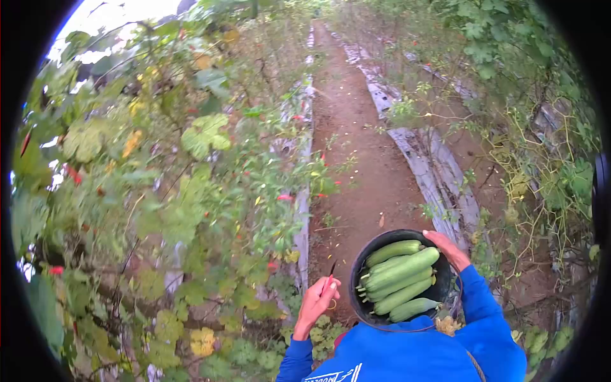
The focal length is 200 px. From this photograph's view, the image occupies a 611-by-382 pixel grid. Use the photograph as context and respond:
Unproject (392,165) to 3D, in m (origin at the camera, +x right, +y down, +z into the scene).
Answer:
(0.813, -0.341, 1.789)

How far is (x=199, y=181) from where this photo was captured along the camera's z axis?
47.5 cm

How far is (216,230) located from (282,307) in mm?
1121

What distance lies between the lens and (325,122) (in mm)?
2448

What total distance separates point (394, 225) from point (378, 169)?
63.0 centimetres

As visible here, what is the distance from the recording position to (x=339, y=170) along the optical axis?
106.7cm

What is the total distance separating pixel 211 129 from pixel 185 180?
162mm

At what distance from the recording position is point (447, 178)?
56.70 inches

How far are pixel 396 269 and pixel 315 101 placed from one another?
110.10 inches

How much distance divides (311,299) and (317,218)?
123.2 centimetres

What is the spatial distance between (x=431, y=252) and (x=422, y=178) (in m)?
1.309

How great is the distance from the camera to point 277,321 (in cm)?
111.0

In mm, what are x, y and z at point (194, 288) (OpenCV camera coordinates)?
(-359, 278, 484)

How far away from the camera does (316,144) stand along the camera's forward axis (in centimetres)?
216.7

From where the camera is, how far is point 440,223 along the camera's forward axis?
4.169 ft

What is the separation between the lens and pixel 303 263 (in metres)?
1.383

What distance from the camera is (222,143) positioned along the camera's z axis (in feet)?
1.520

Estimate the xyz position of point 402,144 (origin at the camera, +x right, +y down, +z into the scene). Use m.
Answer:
(0.965, -0.575, 1.820)
